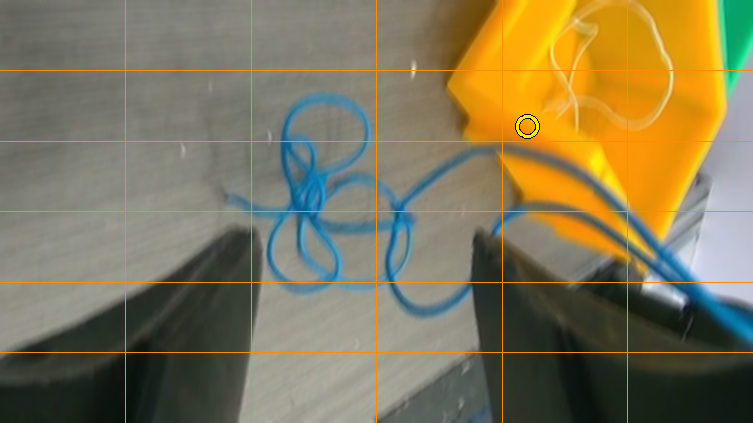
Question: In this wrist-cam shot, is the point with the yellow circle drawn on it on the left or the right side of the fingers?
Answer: right

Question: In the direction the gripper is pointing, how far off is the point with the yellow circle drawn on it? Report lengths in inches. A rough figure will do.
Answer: 3

